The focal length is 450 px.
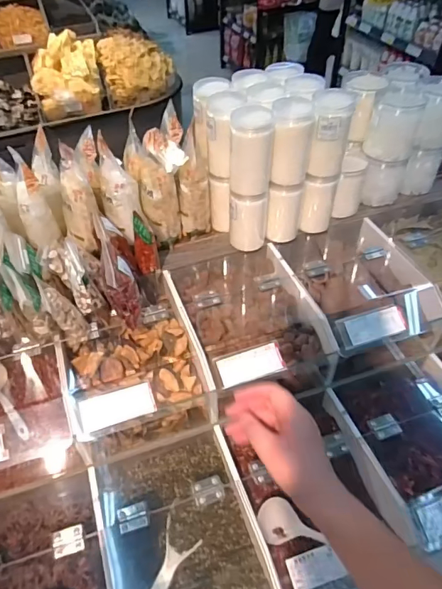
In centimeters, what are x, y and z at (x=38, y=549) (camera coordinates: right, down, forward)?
(-25.4, 35.4, 61.7)

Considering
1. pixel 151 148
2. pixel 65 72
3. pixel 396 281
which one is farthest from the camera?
pixel 65 72

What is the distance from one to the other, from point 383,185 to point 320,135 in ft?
0.77

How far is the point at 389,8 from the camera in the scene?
2237 mm

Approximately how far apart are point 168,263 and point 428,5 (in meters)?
2.07

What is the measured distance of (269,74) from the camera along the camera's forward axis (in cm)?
74.9

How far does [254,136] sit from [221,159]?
92mm

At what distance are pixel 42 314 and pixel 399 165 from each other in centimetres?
67.2

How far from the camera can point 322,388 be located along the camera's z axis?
75.9 cm

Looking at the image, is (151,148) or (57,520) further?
(151,148)

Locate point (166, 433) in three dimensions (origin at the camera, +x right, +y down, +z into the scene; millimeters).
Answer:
(-83, 207, 676)

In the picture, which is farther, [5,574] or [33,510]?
[33,510]

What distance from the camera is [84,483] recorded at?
26.04 inches

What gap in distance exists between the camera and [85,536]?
61.2cm

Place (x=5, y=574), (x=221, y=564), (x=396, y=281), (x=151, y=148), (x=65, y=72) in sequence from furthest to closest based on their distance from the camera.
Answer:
(x=65, y=72) → (x=396, y=281) → (x=151, y=148) → (x=221, y=564) → (x=5, y=574)

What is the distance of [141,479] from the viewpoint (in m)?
0.69

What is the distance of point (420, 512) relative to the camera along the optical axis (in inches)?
25.32

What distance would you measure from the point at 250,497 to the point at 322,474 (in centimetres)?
22.6

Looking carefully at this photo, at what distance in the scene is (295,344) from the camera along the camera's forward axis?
2.310 ft

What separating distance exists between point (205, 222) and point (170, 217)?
76 mm

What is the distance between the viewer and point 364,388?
2.582ft

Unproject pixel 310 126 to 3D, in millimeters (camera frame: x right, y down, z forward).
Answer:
(133, -252, 677)
